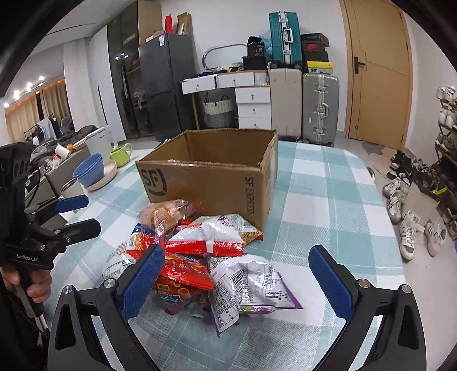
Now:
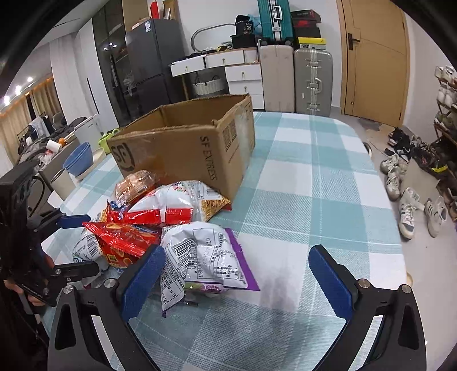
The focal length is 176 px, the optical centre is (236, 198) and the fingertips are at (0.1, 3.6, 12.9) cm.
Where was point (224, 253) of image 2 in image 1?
[274, 281]
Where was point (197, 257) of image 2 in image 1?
[248, 284]
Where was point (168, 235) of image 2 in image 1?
[222, 267]
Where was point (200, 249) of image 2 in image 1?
[251, 277]
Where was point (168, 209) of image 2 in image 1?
[217, 242]
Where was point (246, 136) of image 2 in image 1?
[273, 171]
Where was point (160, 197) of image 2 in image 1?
[206, 229]
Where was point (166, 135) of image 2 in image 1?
[209, 170]
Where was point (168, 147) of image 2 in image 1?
[209, 180]
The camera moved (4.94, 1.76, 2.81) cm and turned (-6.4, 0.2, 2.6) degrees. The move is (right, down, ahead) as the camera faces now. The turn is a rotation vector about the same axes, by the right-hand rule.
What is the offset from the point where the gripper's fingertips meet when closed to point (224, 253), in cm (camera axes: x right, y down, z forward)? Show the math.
Same point in image 1: (274, 281)
Lens distortion: too large to triangulate
Estimated depth: about 13.5 cm
Right of the camera: about -1.0 cm
Down from the camera: about 4.4 cm
Offset = (right, down, depth) - fingertips = (-1.0, 4.4, 13.5) - (0.1, 3.6, 12.9) = (-1.1, 0.8, 0.6) cm
Would closing now pinch that exact spot? yes
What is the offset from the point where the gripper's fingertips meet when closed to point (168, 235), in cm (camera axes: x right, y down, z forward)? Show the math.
Same point in image 1: (222, 267)
Lens distortion: too large to triangulate
Estimated depth: about 14.3 cm
Right of the camera: about -6.0 cm
Down from the camera: about 3.3 cm
Offset = (right, down, depth) - fingertips = (-6.0, 3.3, 14.3) - (0.1, 3.6, 12.9) = (-6.1, -0.3, 1.4) cm
Would closing now pinch that exact spot? no
